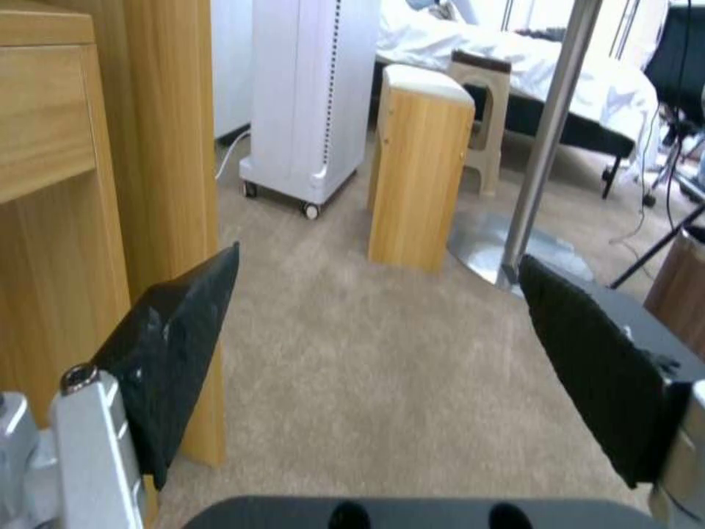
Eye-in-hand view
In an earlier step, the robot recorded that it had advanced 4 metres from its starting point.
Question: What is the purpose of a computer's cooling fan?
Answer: A cooling fan moves air through the computer to carry heat away from its components.

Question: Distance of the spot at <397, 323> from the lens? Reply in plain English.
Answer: The distance from the camera to the spot at <397, 323> is 88.1 cm.

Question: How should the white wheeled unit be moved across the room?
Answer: It should be pushed slowly and steadily on its casters, with care taken to keep it upright and clear of any cables.

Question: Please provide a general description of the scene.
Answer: The photo shows an indoor room with a beige carpeted floor, viewed between two gripper fingers with black coverings. Light wooden furniture stands on the left, while a white unit on casters, a wooden stool with a white top and a metal pole are further ahead. A bed with white bedding is visible in the background.

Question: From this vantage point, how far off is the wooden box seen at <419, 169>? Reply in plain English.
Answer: From the viewpoint of this photo, the wooden box seen at <419, 169> is 97.1 cm away.

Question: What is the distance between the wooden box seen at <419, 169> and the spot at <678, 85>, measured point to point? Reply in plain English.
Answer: Taking depth into account, the wooden box seen at <419, 169> and the spot at <678, 85> are 230.4 cm apart.

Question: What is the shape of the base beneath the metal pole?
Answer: The base is a flat, round disc.

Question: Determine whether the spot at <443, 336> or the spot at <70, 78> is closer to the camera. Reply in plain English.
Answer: Of the spot at <443, 336> and the spot at <70, 78>, the lower depth value goes to the spot at <70, 78>.

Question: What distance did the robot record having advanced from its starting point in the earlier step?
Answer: The robot recorded that it had advanced 4 metres.

